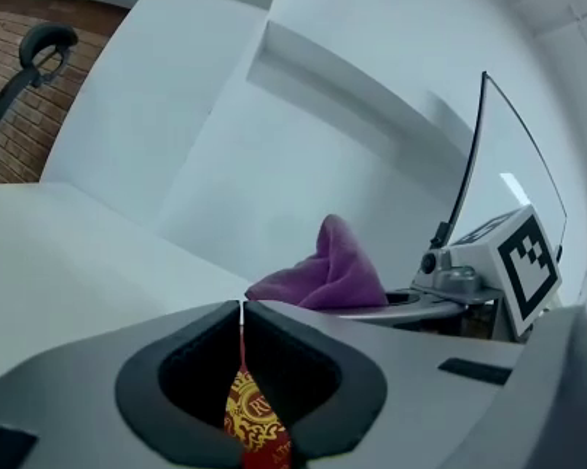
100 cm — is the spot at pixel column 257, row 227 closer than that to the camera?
Yes.

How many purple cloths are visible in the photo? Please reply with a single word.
One

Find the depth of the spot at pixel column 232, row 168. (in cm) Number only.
68.8

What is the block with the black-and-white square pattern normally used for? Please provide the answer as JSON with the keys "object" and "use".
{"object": "block with a black-and-white square marker", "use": "helping a camera system track position and orientation"}

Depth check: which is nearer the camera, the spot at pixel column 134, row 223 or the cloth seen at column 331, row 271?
cloth seen at column 331, row 271

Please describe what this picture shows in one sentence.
A wide-angle view from a gripper shows its dark jaws around a red and gold item, with a purple cloth, a white surface and a block bearing a black-and-white square marker beyond.

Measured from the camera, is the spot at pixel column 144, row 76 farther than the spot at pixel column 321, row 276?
Yes.

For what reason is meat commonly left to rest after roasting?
To help it retain its juices

